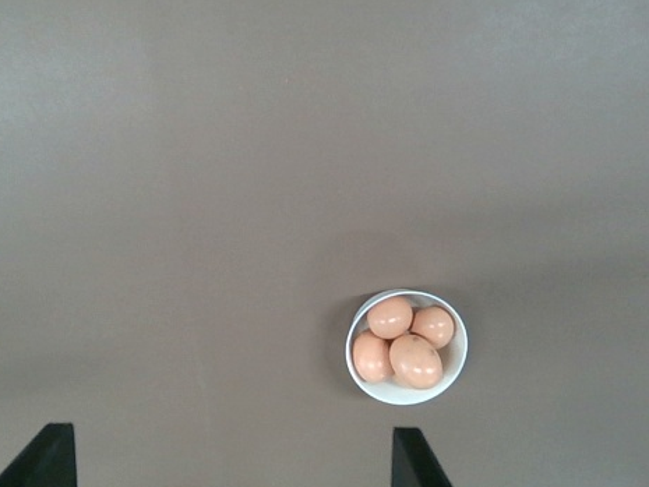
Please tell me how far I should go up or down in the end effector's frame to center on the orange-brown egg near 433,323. 59mm down.
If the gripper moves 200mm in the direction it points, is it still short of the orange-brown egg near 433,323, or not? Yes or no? Yes.
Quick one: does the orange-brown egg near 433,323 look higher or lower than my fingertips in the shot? Higher.
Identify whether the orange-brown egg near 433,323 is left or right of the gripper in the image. Right.
